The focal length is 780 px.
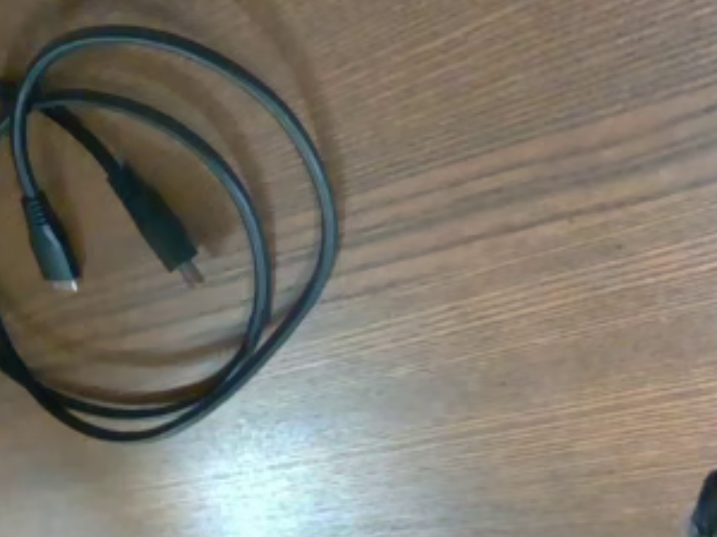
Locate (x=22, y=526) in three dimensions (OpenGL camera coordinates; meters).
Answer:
(-0.182, -0.140, -0.415)

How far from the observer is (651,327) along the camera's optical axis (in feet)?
0.85

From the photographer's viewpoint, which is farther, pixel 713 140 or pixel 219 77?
pixel 219 77

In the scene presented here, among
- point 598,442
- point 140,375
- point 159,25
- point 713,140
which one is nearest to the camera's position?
point 713,140

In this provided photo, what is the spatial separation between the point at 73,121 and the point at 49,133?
0.050 feet

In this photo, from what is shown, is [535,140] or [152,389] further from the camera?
[152,389]

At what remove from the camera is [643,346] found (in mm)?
262

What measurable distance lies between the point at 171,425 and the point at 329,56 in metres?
0.18

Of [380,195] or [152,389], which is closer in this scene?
[380,195]

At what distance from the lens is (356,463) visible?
323 millimetres

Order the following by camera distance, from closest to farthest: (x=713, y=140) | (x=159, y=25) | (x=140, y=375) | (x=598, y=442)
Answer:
(x=713, y=140) < (x=159, y=25) < (x=598, y=442) < (x=140, y=375)

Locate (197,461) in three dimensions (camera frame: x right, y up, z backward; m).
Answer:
(-0.073, -0.087, -0.350)

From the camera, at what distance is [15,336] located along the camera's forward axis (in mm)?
347

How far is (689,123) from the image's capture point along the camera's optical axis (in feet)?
0.74

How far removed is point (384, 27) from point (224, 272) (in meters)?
0.11

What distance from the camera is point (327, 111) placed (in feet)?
0.83

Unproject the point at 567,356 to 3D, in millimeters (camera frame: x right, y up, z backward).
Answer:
(71, -30, -272)

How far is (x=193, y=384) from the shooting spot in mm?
329

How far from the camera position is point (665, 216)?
0.24 metres

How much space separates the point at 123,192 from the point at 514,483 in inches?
7.24

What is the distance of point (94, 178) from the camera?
29.3 cm

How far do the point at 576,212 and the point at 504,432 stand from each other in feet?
0.30

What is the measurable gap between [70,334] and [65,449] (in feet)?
0.23
